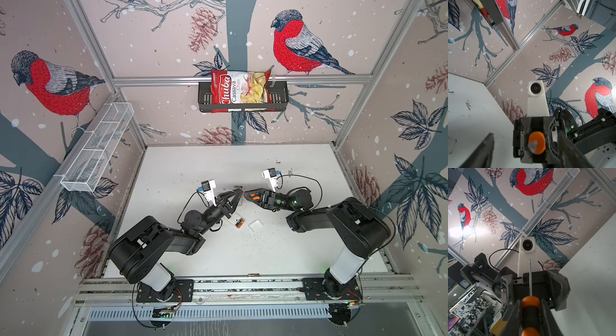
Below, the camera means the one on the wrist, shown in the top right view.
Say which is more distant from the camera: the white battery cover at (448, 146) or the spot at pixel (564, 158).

the white battery cover at (448, 146)

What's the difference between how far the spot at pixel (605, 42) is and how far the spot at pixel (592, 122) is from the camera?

39.1 cm

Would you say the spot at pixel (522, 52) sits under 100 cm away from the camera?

yep

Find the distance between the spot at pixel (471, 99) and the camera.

47.9 cm

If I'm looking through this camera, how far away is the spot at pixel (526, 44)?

82.9 cm

